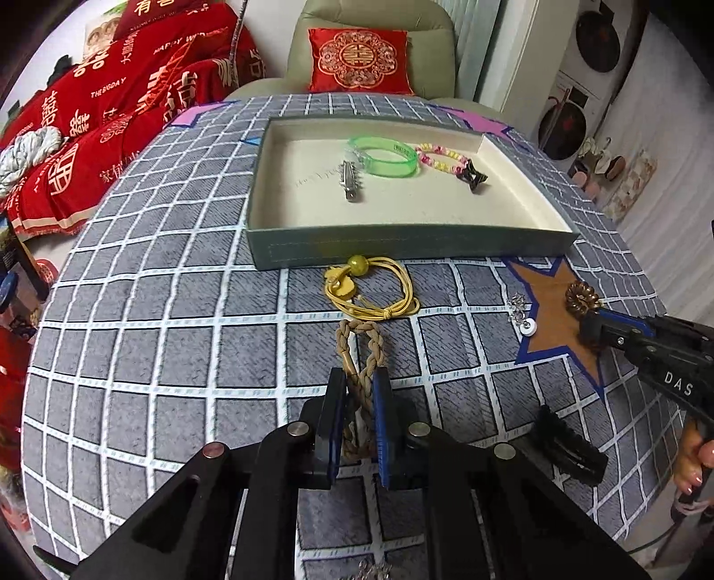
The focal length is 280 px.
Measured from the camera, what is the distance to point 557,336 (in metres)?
0.174

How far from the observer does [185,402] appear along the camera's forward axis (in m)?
0.121

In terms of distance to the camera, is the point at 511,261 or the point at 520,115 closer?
the point at 511,261

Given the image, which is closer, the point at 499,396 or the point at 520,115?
the point at 499,396

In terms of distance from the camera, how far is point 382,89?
814 mm

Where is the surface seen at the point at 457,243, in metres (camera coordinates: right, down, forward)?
(0.069, -0.044, 0.184)

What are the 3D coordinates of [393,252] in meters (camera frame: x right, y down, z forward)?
(0.022, -0.035, 0.181)

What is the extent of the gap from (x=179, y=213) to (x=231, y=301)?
0.396 ft

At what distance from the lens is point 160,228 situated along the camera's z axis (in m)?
0.187

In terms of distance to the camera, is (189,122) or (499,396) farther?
(189,122)

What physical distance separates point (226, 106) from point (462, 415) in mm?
598

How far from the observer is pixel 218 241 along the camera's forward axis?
185mm

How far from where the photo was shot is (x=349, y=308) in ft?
0.523

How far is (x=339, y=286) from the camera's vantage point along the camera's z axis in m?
0.167

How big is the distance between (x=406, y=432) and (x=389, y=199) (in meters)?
0.201

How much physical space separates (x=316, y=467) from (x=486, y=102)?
1566mm

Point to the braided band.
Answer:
(361,357)

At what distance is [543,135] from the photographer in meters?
1.145
